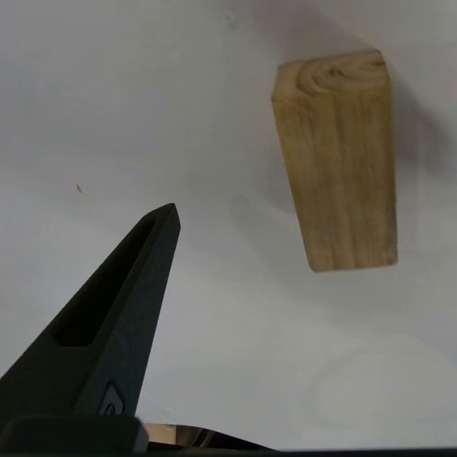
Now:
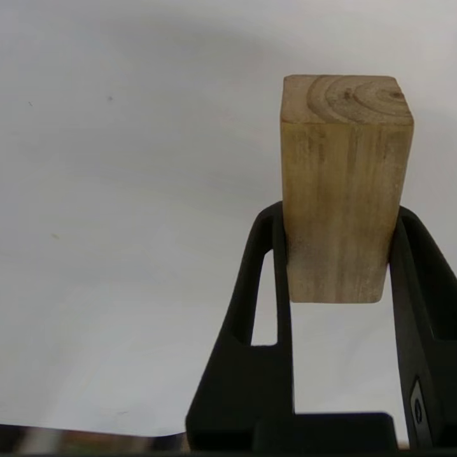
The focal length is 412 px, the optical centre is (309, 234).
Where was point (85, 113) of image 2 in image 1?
[177, 34]
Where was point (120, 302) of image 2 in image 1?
hidden
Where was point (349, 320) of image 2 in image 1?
[397, 370]
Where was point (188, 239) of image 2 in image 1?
[253, 240]
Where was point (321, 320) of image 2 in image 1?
[366, 363]
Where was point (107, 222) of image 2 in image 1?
[154, 191]
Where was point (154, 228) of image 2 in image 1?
[215, 216]
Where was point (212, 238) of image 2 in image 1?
[284, 248]
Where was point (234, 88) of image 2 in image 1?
[410, 70]
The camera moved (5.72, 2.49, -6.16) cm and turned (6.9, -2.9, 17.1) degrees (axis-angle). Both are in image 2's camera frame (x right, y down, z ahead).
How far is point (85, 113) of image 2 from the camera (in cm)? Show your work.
Same point in image 1: (177, 34)
Lens distortion: small
With the camera's turn undone = (177, 34) rotated by (-6.9, 2.9, -17.1) degrees = (162, 135)
Parallax in x = 162 - 85 = 77 px
Pixels from centre = 162 - 309 = -147 px
Depth = (focal length * move right - pixels from centre * move ahead) / parallax = (412 * 5.72 - (-147) * (-6.16)) / 77 = (2356.64 - 905.52) / 77 = 1451.12 / 77 = 18.8 cm
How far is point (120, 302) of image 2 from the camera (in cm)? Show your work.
Same point in image 1: hidden, so can't triangulate
Estimated depth ~ 24.2 cm
